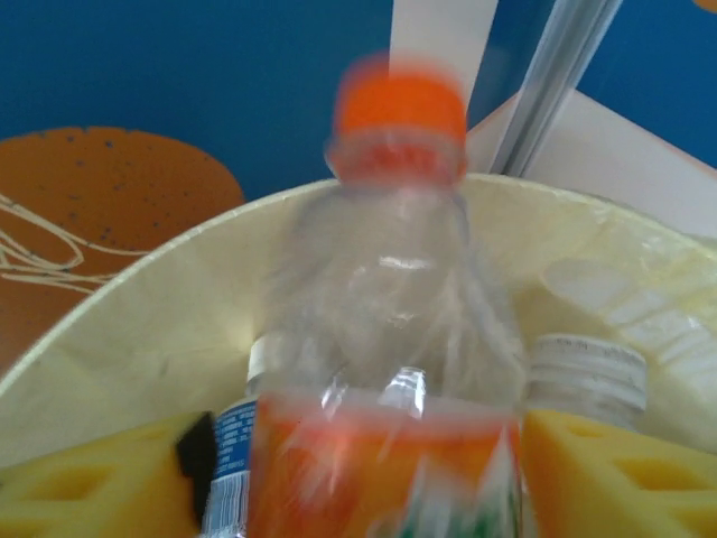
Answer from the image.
est. distance the pale-yellow bin at (134, 303) to the point at (12, 256): 0.058 meters
est. distance the point at (624, 439) to the point at (587, 311): 0.098 meters
est. distance the point at (33, 373) to the point at (58, 398): 0.013 meters
est. distance the point at (428, 150) to the point at (547, 326): 0.088 meters
lens-to-pale-yellow bin at (134, 303) distance: 0.133 meters
